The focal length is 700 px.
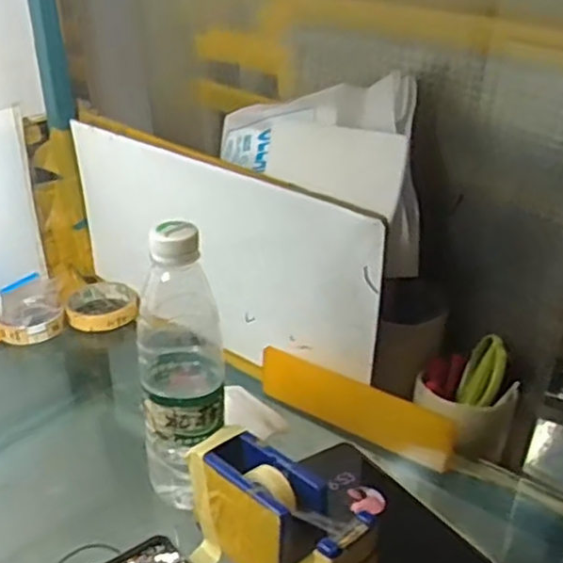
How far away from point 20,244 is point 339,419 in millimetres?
458

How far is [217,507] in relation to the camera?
0.475m

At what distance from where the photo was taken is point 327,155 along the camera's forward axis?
0.687m

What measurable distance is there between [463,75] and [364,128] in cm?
8.9

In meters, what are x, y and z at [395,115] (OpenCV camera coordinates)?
(0.095, -0.140, 0.640)

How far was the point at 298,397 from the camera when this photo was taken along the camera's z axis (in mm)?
664

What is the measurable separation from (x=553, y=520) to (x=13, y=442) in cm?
64.3

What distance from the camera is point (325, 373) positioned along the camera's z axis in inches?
25.36

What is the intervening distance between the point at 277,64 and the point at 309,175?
0.165 metres

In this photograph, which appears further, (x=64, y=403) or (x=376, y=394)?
(x=64, y=403)

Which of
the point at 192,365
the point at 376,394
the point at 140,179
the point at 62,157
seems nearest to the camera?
the point at 192,365

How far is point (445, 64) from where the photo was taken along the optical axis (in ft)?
2.090

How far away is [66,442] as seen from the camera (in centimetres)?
93.7

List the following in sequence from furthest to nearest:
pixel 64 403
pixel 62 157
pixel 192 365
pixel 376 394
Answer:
1. pixel 64 403
2. pixel 62 157
3. pixel 376 394
4. pixel 192 365

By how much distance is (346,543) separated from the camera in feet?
1.350

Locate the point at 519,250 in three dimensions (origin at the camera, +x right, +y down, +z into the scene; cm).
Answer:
(19.8, -2.3, 63.1)

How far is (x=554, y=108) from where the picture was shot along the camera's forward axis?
0.578 m

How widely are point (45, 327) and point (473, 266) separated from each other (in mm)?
456

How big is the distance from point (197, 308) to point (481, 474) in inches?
11.60

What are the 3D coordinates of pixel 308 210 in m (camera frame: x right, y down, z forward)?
(0.021, -0.058, 0.606)

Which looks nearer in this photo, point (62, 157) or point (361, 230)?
point (361, 230)

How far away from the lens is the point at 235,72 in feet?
2.770
